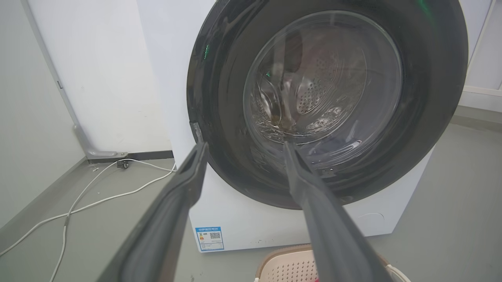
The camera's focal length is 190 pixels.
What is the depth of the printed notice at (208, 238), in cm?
55.4
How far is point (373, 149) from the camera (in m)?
0.416
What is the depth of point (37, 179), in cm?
82.4
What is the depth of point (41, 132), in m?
0.824
